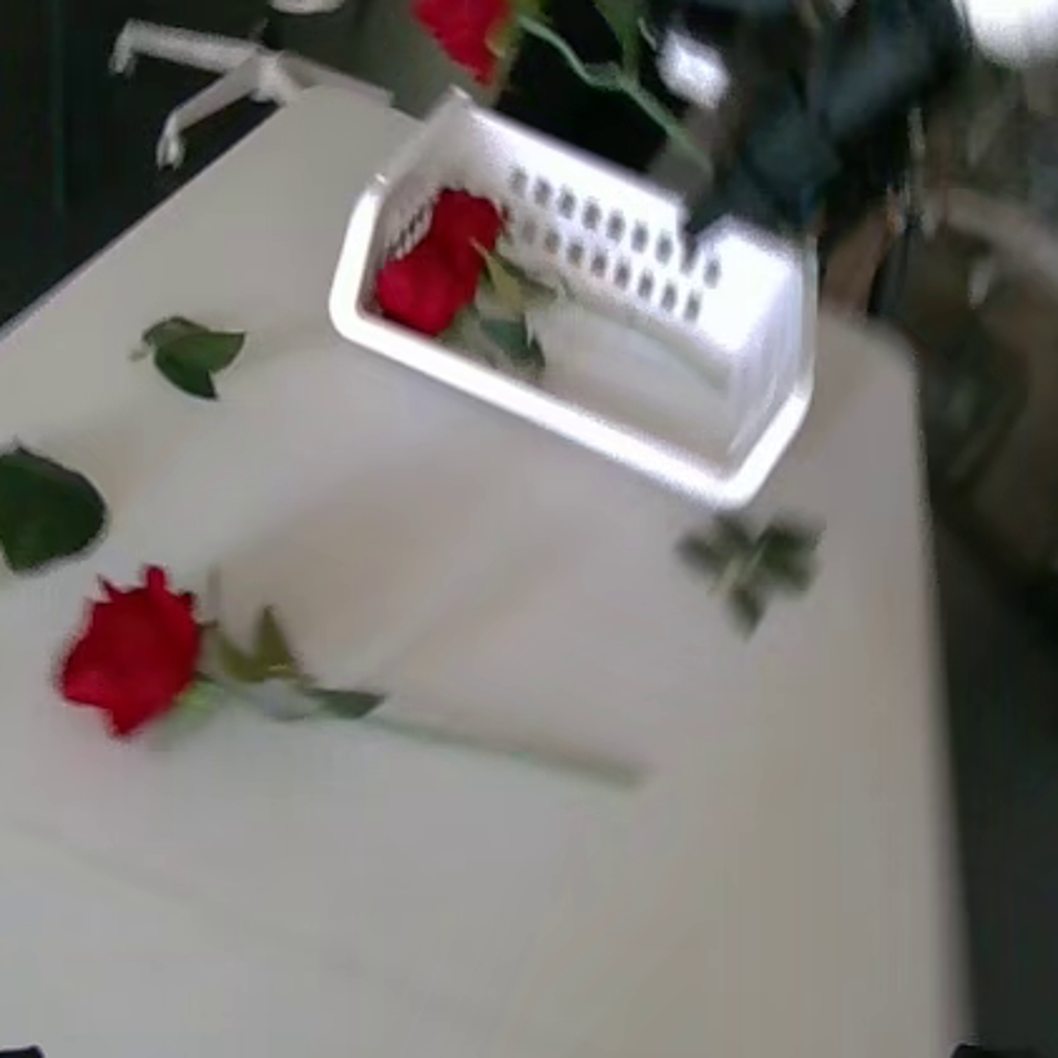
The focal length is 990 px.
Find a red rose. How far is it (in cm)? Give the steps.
Location: (139, 654)
Opposite edges: (103, 713), (170, 592)
Apparent size = sqrt((170 - 103)^2 + (713 - 592)^2) = 138 px
Actual size: about 6.8 cm
Depth = focal length * actual size / apparent size = 990 * 6.8 / 138 = 48.8 cm
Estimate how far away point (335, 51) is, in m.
2.748
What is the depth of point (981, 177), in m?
3.653
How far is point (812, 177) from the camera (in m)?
0.621
